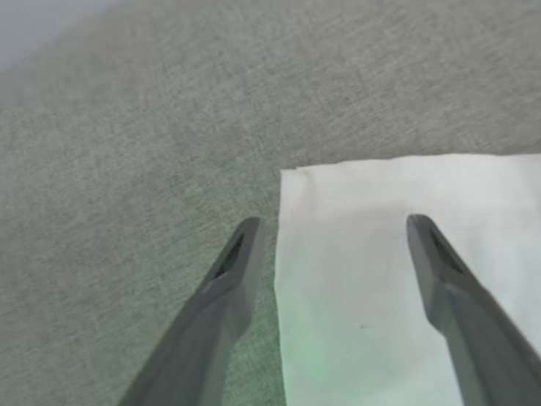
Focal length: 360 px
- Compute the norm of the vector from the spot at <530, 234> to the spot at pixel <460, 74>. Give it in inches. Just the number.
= 2.4
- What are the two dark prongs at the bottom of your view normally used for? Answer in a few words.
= Grasping and picking things up
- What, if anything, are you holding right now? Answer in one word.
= Nothing
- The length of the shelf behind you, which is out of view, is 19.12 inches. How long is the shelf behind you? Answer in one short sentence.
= The shelf behind you is 19.12 inches long.
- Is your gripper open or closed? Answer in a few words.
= It is open.
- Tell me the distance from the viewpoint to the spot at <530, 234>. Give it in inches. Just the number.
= 4.2
